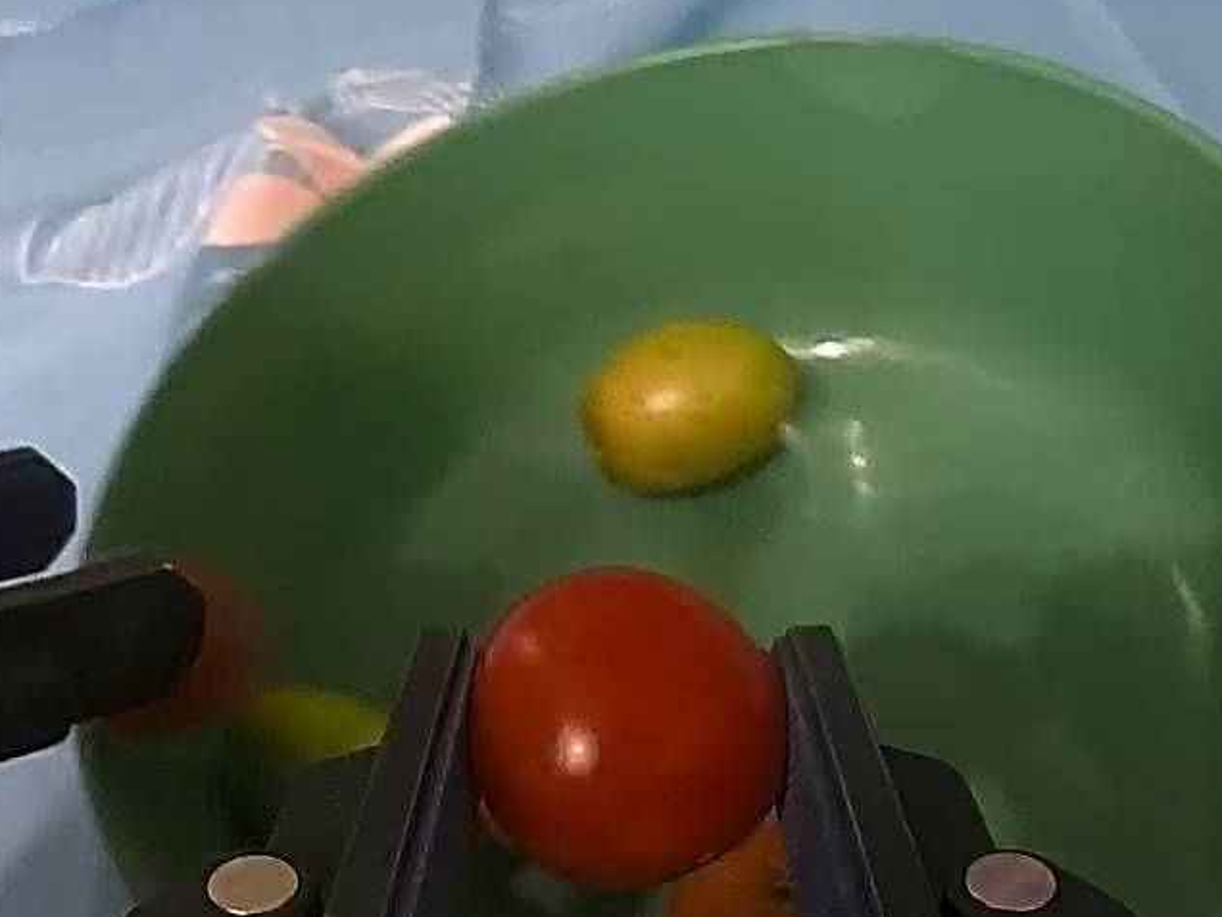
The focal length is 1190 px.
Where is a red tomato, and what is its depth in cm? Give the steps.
Location: (627, 716)
Edge pixels: (471, 727), (782, 727)
Apparent span = 782 - 471 = 311 px
Actual span ≈ 2.9 cm
Distance from the camera = focal length · actual span / apparent span = 1190 · 2.9 / 311 = 11.1 cm
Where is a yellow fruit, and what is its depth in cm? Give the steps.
Location: (690, 402)
Edge pixels: (590, 444), (792, 360)
Apparent span = √((792 - 590)² + (444 - 360)²) = 219 px
Actual span ≈ 4.6 cm
Distance from the camera = focal length · actual span / apparent span = 1190 · 4.6 / 219 = 25.0 cm
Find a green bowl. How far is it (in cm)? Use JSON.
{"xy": [1096, 481], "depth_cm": 22.0}
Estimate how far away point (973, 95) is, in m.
0.220
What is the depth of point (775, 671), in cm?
11.1
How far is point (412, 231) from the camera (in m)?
0.239
